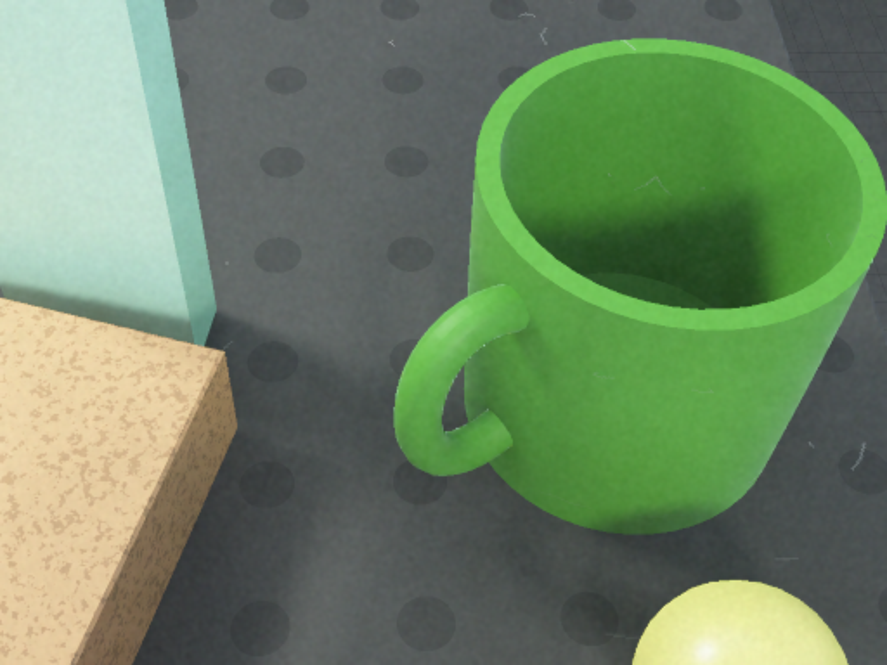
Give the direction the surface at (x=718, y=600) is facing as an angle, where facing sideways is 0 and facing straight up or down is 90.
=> 51°
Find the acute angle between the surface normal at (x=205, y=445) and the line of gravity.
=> 90°
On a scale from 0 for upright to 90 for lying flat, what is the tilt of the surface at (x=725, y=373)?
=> 1°
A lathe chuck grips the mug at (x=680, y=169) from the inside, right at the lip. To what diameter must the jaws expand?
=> 0.07 meters
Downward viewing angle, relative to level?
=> 52°
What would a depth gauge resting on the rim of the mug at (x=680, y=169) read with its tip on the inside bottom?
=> 0.07 meters
